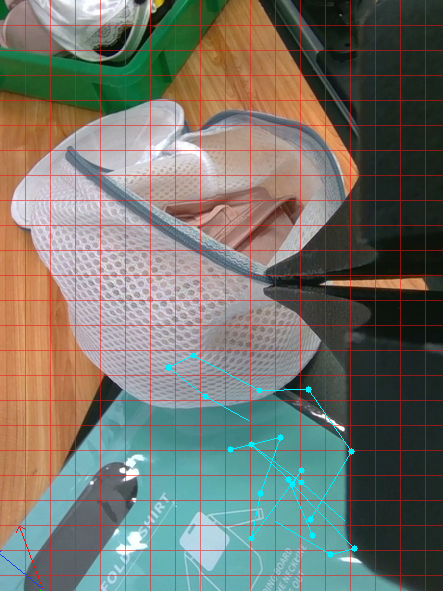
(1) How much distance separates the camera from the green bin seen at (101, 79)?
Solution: It's 347 mm away.
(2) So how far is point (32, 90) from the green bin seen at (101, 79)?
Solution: 129 mm or so.
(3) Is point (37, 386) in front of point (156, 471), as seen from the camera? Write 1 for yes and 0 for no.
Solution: 0
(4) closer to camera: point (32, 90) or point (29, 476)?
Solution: Point (29, 476), I think.
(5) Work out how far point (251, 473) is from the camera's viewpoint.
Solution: It's about 236 mm away.
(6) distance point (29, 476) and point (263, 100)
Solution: Approximately 372 mm.
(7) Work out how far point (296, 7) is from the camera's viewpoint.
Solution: About 440 mm.
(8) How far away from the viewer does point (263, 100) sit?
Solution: Depth: 385 mm.
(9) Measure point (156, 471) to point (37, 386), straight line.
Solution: They're about 108 mm apart.
